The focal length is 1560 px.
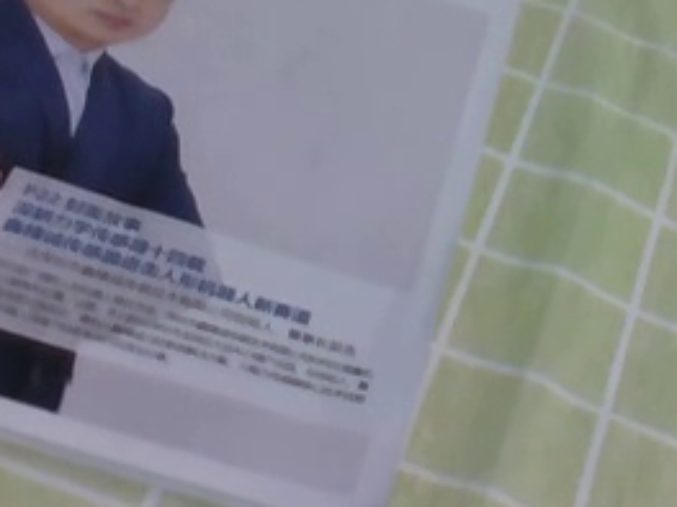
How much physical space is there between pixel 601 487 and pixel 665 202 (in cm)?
10.9

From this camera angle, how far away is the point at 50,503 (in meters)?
0.356

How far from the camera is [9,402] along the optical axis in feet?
1.209

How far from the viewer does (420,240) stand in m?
0.430

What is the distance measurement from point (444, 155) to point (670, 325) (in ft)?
0.269

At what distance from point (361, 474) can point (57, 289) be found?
0.087 m

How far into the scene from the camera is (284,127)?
44.5 cm

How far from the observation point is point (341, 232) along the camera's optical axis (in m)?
0.425

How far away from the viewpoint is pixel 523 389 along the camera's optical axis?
405mm

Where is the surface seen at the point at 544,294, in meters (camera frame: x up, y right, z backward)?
(-0.012, 0.057, -0.428)

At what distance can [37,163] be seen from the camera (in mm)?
415

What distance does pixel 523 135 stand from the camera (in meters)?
0.468

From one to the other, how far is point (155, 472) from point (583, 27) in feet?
0.740

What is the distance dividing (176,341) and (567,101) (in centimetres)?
16.1

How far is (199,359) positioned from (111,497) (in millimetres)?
43

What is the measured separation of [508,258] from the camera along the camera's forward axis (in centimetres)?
43.4

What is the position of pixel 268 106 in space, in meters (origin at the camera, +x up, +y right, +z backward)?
(0.042, -0.020, -0.449)

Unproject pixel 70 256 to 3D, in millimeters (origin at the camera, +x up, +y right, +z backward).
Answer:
(0, -66, -399)
